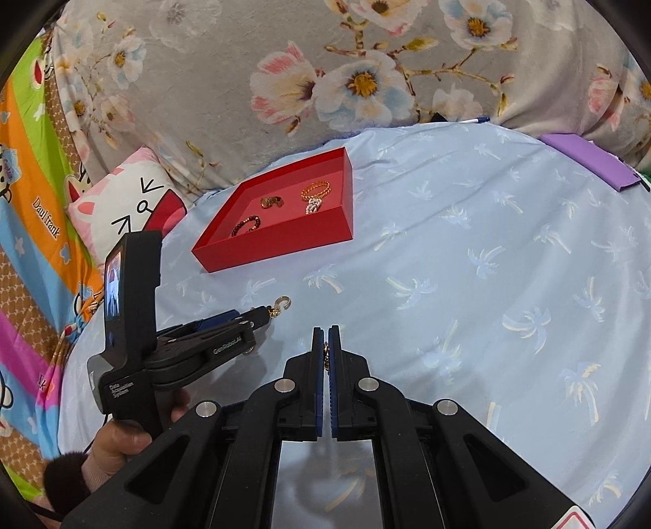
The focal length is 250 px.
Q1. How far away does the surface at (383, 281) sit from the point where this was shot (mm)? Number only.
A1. 242

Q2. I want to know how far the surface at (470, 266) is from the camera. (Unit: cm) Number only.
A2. 21.5

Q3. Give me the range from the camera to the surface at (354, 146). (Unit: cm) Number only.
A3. 47.3

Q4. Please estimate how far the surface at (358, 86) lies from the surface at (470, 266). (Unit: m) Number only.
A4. 0.463

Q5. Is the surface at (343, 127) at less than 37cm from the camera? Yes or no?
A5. No.

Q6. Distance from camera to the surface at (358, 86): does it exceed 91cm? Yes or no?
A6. No.

